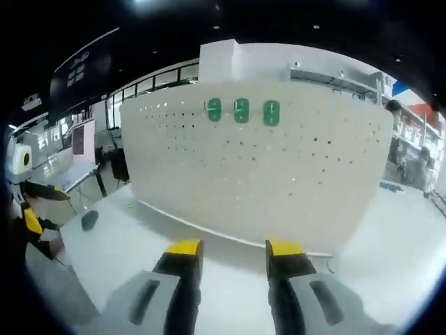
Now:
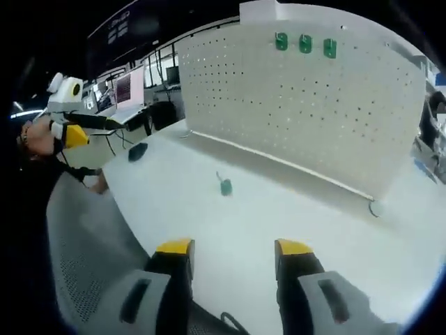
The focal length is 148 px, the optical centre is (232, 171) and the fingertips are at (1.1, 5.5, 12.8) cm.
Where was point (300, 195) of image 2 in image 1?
[249, 275]
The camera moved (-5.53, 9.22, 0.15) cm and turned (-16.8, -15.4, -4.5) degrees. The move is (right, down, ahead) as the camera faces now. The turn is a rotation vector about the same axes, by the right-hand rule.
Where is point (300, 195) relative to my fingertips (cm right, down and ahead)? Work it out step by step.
Match in image 1: (249, 275)
Lens distortion: too large to triangulate
Depth by eye: about 30.3 cm
Right of the camera: about 15.1 cm
Down from the camera: about 5.3 cm
Offset = (right, down, depth) - fingertips = (15.1, 5.3, 30.3) - (1.1, 5.5, 12.8) = (14.0, -0.2, 17.5) cm
Is that point where the fingertips would close? no
